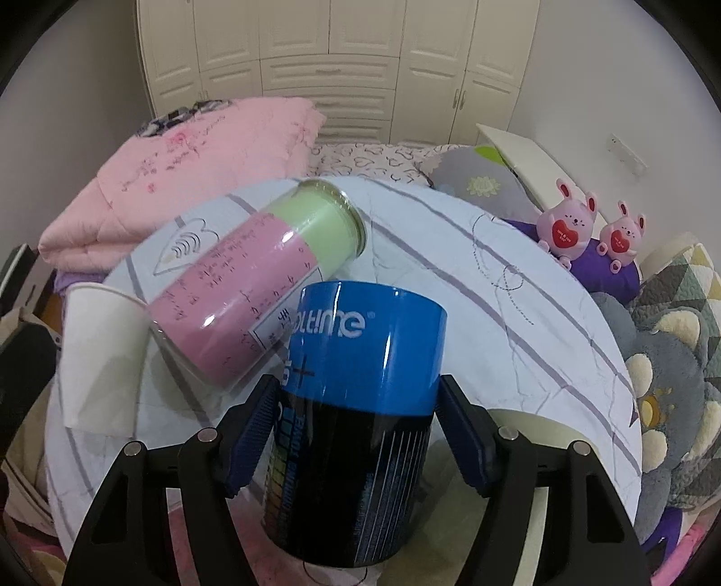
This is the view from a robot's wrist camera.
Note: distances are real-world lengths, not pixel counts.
the point at (453, 104) to the point at (534, 121) dist ... 0.505 meters
distance the point at (457, 507) to the point at (170, 156) ... 1.006 meters
farther target (the point at (453, 104), the point at (170, 156)) ... the point at (453, 104)
camera depth of the point at (192, 232) ... 0.222 meters
